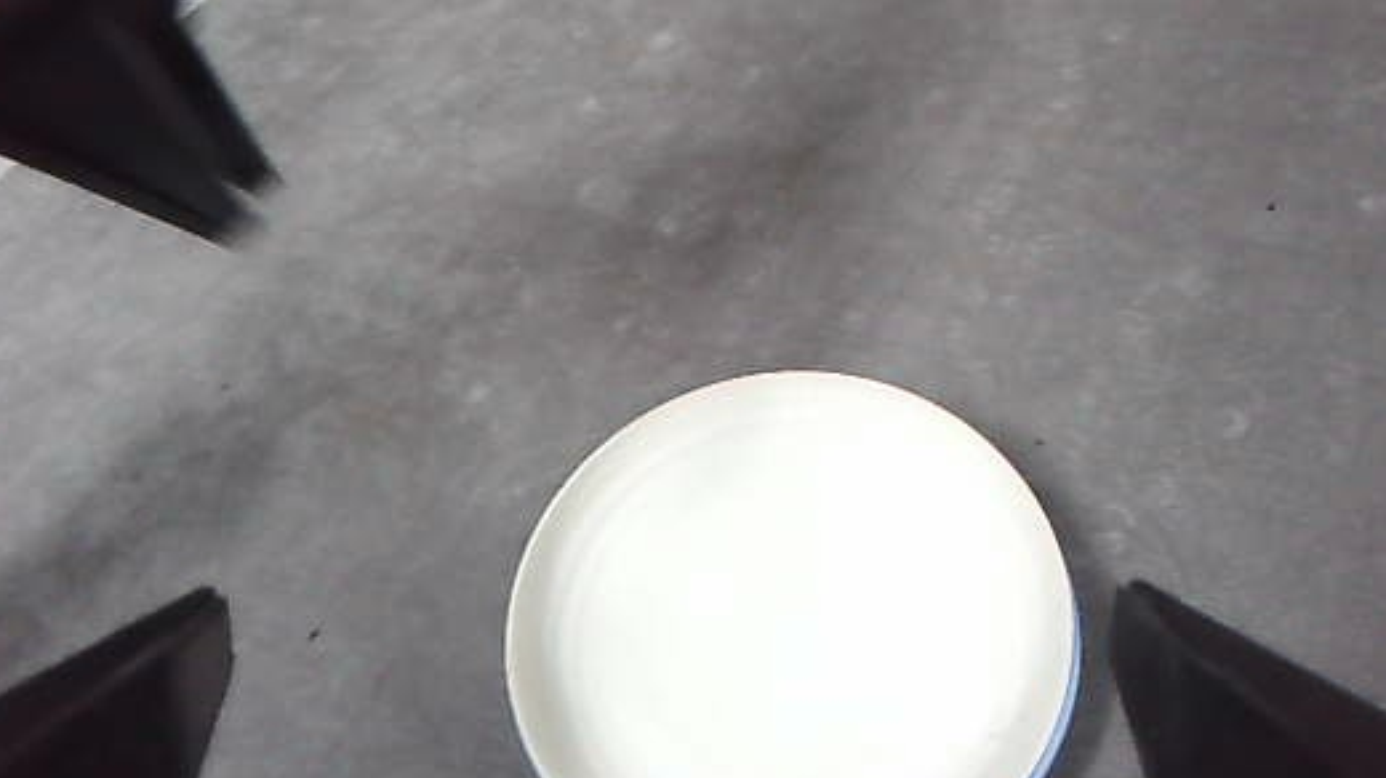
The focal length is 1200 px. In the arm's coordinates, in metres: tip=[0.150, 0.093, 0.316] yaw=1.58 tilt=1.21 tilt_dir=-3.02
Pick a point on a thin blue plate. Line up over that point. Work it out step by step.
Thin blue plate: pixel (1048, 758)
Where the gripper would land: below the image
Gap right in the image ≈ 0.044 m
Gap up in the image ≈ 0.122 m
Image right, in the arm's axes = (cos(yaw), sin(yaw)) = (cos(1.58), sin(1.58)) = (-0.009, 1.000)
Image up, in the arm's axes = (-sin(yaw), cos(yaw)) = (-1.000, -0.009)
Move = gap right × image right + gap up × image up = 0.044 × (-0.009, 1.000) + 0.122 × (-1.000, -0.009) = (-0.122, 0.043) m
Target = tip + move = (0.150, 0.093) + (-0.122, 0.043) = (0.028, 0.136) m
Length of the move = √((-0.122)² + 0.043²) = 0.129 m
Lined up to begin with (within 0.02 m)? 0.129 ≥ 0.02, so no
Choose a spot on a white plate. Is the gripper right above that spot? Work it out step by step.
White plate: pixel (787, 632)
Where the gripper would land: below the image
Gap right in the image ≈ -0.038 m
Gap up in the image ≈ 0.186 m
Image right, in the arm's axes = (cos(yaw), sin(yaw)) = (cos(1.58), sin(1.58)) = (-0.009, 1.000)
Image up, in the arm's axes = (-sin(yaw), cos(yaw)) = (-1.000, -0.009)
Move = gap right × image right + gap up × image up = -0.038 × (-0.009, 1.000) + 0.186 × (-1.000, -0.009) = (-0.186, -0.040) m
Target = tip + move = (0.150, 0.093) + (-0.186, -0.040) = (-0.036, 0.053) m
Length of the move = √((-0.186)² + (-0.040)²) = 0.190 m
Lined up (within 0.02 m)? 0.190 ≥ 0.02, so no
